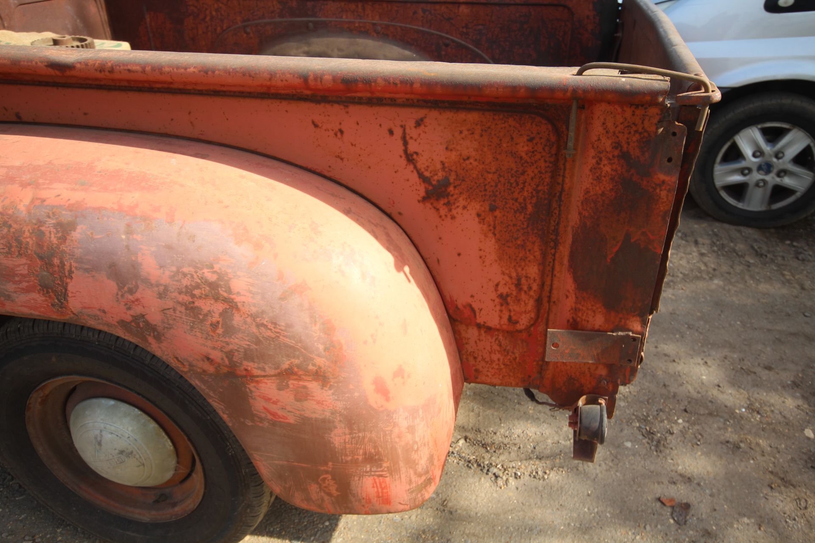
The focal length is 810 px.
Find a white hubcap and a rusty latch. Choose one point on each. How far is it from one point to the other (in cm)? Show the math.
White hubcap: at (122, 443), depth ~ 160.8 cm
Rusty latch: at (664, 73), depth ~ 132.3 cm
Difference in the image plane ~ 119.2 cm
Depth difference = 160.8 - 132.3 = 28.5 cm
Distance = sqrt(difference in the image plane**2 + depth difference**2) = sqrt(119.2**2 + 28.5**2) = 122.6 cm
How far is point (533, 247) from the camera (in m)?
1.48
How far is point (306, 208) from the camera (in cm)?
141.7
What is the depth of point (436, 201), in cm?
147.3
